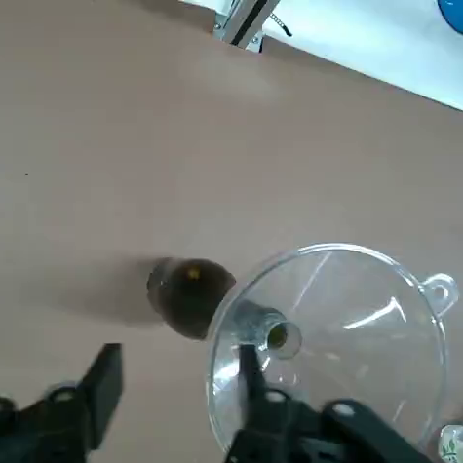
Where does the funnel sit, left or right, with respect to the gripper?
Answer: right
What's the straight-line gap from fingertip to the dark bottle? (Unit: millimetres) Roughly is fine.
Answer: roughly 207 mm
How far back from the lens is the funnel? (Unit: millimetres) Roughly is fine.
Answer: roughly 229 mm
